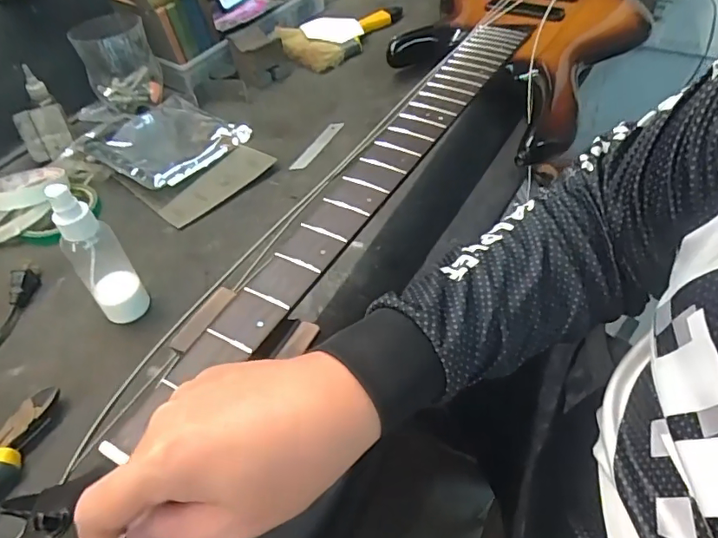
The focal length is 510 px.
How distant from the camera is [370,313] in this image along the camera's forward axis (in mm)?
319

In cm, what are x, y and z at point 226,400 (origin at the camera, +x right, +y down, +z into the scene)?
(-6.9, 6.8, 26.6)

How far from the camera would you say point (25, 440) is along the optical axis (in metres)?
0.379

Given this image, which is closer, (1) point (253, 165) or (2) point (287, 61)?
(1) point (253, 165)

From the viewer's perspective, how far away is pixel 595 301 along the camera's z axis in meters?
0.345

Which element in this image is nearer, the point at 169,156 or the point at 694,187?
the point at 694,187

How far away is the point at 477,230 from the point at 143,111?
1.590 feet

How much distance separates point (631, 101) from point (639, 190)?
1.195 meters

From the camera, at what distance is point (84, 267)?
0.413m

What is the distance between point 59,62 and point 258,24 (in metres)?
0.275

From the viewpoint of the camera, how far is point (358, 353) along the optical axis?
0.927 feet

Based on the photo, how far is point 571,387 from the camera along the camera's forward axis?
0.541 metres

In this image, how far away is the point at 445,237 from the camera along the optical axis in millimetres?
507

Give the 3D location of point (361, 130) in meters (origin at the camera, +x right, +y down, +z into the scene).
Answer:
(0.003, -0.172, 0.633)

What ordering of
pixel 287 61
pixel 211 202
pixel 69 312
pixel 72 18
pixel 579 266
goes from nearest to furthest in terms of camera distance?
pixel 579 266, pixel 69 312, pixel 211 202, pixel 72 18, pixel 287 61

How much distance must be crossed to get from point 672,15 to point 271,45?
3.143 ft

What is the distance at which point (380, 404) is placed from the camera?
265 mm

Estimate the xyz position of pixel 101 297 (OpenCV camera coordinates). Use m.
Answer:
(-0.225, 0.025, 0.445)

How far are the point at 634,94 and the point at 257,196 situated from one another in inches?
45.01

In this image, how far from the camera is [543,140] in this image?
0.526 meters

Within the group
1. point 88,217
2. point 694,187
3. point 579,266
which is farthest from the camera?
point 88,217

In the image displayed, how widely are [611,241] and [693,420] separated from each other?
0.425ft

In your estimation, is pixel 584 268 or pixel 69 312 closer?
pixel 584 268
